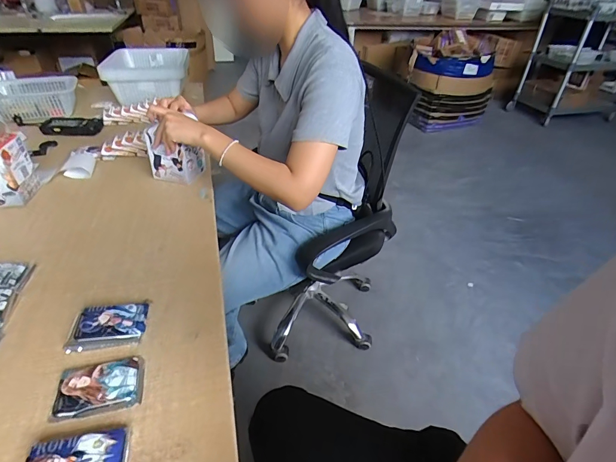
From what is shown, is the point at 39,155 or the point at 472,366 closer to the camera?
the point at 39,155

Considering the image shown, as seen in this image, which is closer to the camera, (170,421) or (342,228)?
(170,421)

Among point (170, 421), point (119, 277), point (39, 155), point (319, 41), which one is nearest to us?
point (170, 421)

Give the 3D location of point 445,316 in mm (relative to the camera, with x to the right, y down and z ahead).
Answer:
(576, 358, 1513)

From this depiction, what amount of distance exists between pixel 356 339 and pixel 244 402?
1.485 ft

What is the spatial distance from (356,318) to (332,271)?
38.5cm

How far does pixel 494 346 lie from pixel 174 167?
1.37 meters

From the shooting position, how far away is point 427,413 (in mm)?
1223

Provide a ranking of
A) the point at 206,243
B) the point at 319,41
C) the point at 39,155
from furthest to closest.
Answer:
the point at 39,155
the point at 319,41
the point at 206,243

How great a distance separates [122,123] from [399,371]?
124.3 centimetres

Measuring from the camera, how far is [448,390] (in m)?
1.28

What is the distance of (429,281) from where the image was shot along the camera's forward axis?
170.7 cm

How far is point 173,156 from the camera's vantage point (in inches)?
30.65

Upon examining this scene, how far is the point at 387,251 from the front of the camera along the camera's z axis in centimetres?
189.1

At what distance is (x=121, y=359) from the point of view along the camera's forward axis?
1.503ft

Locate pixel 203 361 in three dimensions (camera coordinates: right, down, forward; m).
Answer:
(-0.134, 0.167, 0.463)

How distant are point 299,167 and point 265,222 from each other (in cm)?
34.2

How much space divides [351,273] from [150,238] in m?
1.07

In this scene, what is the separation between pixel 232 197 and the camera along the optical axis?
1121 millimetres

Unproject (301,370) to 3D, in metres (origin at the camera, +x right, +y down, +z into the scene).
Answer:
(-0.024, 0.494, 1.281)

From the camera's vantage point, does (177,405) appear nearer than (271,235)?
Yes

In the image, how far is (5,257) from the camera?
1.987 feet

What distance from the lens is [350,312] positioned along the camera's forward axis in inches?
55.08
